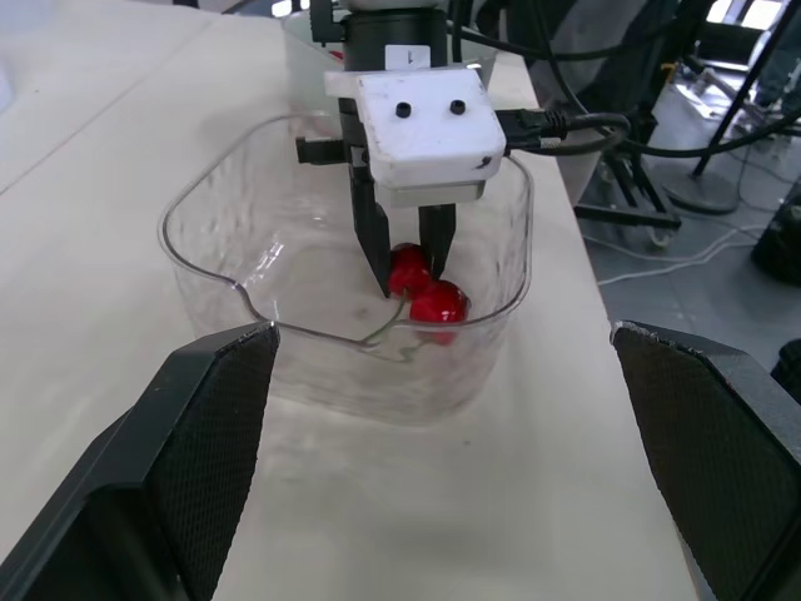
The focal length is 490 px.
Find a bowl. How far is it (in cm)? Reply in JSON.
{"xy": [259, 243], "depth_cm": 30.1}
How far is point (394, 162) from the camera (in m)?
0.156
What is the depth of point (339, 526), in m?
0.184
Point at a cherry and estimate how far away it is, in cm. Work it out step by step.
Pixel: (409, 274)
Edge pixels: (409, 297), (412, 244)
Size in the image = √((412 − 409)² + (297 − 244)²) = 53 px
True size ≈ 3.0 cm
Depth = focal length × true size ÷ size in the image = 490 × 3.0 ÷ 53 = 27.7 cm
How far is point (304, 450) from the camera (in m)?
0.206
